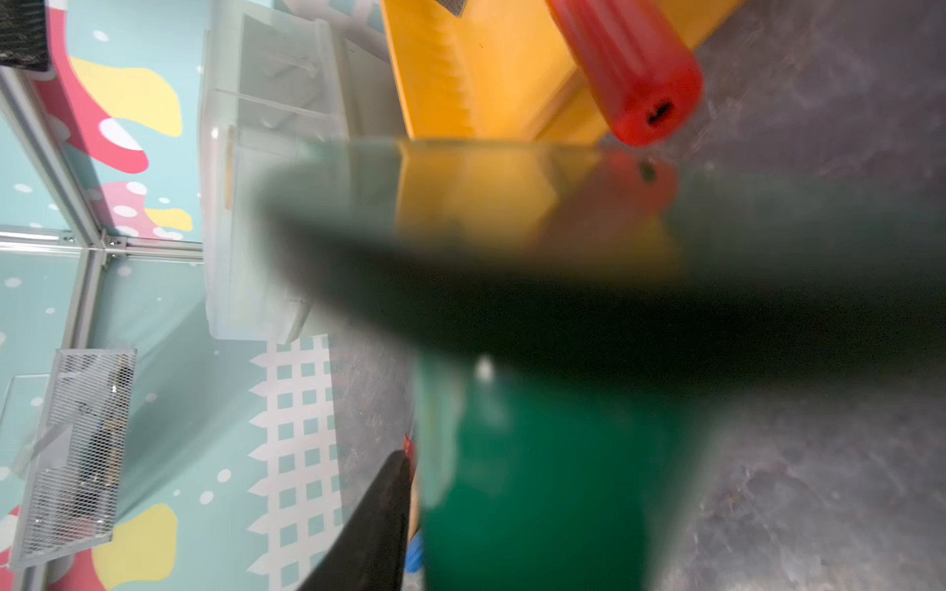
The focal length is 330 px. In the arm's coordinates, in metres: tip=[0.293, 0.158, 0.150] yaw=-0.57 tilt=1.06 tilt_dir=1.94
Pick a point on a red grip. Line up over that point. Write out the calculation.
Red grip: pixel (635, 60)
Spot straight below the gripper: (684, 403)
Error right in the image ≈ 0.033 m (as if seen from straight overhead; perspective puts the point's pixel left of the landing spot)
Error up in the image ≈ 0.113 m
Image right, in the arm's axes = (cos(yaw), sin(yaw)) = (cos(-0.57), sin(-0.57)) = (0.842, -0.540)
Image up, in the arm's axes = (-sin(yaw), cos(yaw)) = (0.540, 0.842)
Move = error right · image right + error up · image up = 0.033 · (0.842, -0.540) + 0.113 · (0.540, 0.842) = (0.089, 0.077) m
Target = tip + move = (0.293, 0.158) + (0.089, 0.077) = (0.382, 0.235) m
Length of the move = √(0.089² + 0.077²) = 0.118 m
Already lined up (within 0.02 m)? 0.118 ≥ 0.02, so no
